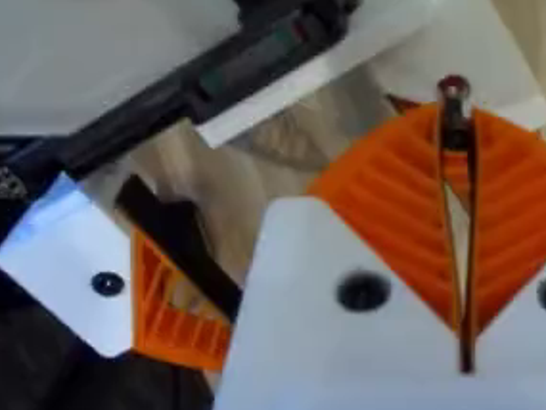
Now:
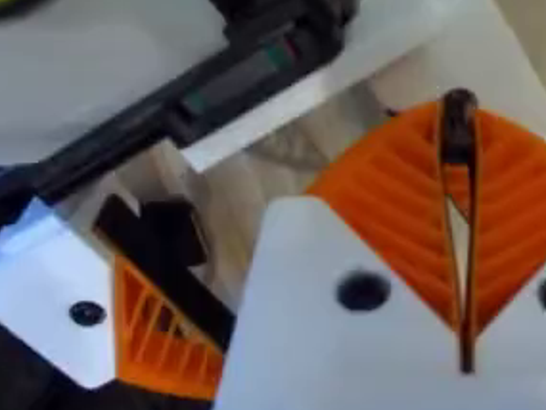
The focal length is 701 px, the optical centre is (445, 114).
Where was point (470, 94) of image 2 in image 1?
[465, 83]
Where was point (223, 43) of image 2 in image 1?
[236, 27]
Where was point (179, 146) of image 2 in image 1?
[196, 123]
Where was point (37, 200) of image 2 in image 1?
[64, 175]
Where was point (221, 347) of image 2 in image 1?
[230, 322]
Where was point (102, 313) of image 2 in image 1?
[122, 284]
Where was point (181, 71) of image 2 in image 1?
[201, 50]
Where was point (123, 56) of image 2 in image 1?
[151, 33]
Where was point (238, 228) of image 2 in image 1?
[240, 227]
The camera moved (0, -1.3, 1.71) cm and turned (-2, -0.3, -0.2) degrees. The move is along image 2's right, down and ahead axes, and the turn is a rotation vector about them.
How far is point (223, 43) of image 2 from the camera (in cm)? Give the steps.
Same point in image 1: (236, 27)
Lens distortion: small
Corrected for the turn = (236, 27) rotated by (2, 0.3, 0.2) degrees = (239, 1)
Parallax in y = 1 - 43 = -42 px
Pixels from centre = 1 - 114 = -113 px
Depth = (focal length × move down - pixels from centre × move ahead) / parallax = (701 × (-1.3) - (-113) × 1.71) / (-42) = (-911.3 - (-193.23)) / (-42) = -718.07 / (-42) = 17.1 cm
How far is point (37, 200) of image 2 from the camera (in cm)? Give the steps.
Same point in image 1: (64, 175)
Lens distortion: small
Corrected for the turn = (64, 175) rotated by (2, 0.3, 0.2) degrees = (69, 149)
Parallax in y = 149 - 200 = -51 px
Pixels from centre = 149 - 114 = 35 px
Depth = (focal length × move down - pixels from centre × move ahead) / parallax = (701 × (-1.3) - 35 × 1.71) / (-51) = (-911.3 - 59.85) / (-51) = -971.15 / (-51) = 19.0 cm
